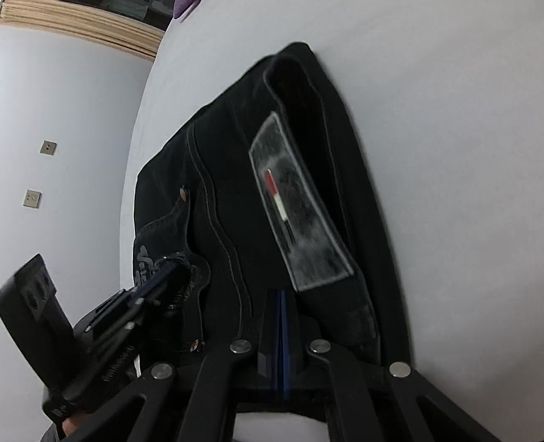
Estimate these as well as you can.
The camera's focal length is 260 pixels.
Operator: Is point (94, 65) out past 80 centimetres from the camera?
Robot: Yes
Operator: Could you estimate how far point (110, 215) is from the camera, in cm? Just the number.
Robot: 134.3
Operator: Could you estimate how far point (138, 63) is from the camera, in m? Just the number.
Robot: 1.889
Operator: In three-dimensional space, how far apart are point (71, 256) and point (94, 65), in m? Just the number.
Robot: 1.575
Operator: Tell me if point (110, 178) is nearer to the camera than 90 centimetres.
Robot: No
